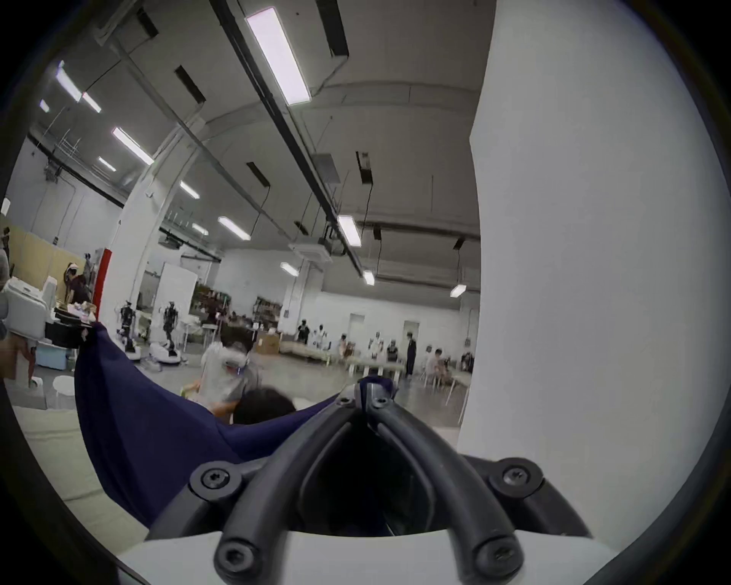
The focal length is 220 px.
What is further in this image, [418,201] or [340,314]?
[340,314]

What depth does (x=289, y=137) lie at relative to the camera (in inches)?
89.59

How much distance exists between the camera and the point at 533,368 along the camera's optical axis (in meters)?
0.524

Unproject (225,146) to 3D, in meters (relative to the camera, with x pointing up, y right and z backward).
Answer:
(3.873, -3.708, -4.086)

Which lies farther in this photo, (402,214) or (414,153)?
(402,214)

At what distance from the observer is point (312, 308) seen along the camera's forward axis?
8.823 meters

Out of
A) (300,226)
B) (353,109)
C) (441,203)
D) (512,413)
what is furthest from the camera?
(300,226)

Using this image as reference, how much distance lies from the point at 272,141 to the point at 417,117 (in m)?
3.333

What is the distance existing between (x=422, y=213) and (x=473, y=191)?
1.776 m

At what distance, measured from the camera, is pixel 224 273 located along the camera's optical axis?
9.073 meters

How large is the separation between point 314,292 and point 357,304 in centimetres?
194.0

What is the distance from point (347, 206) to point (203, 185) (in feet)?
16.758

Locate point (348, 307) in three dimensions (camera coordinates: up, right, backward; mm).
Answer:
(-586, -670, -8720)

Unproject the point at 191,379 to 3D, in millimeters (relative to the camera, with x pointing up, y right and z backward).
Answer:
(-1407, -2842, -2611)

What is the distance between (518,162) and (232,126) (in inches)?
220.99

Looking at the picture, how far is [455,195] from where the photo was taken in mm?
5131

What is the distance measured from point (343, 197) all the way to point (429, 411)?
604.6 centimetres

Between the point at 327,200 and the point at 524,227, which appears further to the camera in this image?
the point at 327,200

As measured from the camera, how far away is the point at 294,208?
700.4cm

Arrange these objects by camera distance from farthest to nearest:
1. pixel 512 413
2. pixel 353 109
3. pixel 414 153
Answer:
pixel 414 153
pixel 353 109
pixel 512 413

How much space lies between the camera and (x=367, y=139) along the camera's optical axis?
3961 millimetres

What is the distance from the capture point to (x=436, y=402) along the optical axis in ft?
14.600

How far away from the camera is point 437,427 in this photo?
2886 millimetres
